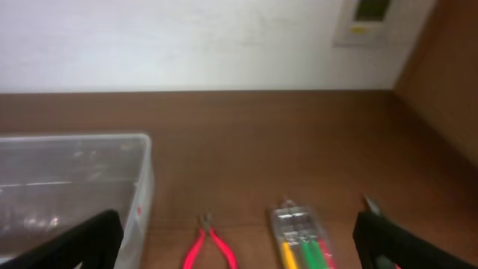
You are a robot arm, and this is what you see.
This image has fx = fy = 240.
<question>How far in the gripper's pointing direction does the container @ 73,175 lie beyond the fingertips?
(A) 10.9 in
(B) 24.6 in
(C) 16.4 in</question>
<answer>A</answer>
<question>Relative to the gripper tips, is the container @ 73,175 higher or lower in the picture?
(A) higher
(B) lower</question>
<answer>A</answer>
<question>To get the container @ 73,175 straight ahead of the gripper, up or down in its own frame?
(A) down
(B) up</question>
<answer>A</answer>
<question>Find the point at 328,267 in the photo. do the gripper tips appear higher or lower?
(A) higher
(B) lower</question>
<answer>A</answer>
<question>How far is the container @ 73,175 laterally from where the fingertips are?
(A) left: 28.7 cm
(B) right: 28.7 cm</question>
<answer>A</answer>
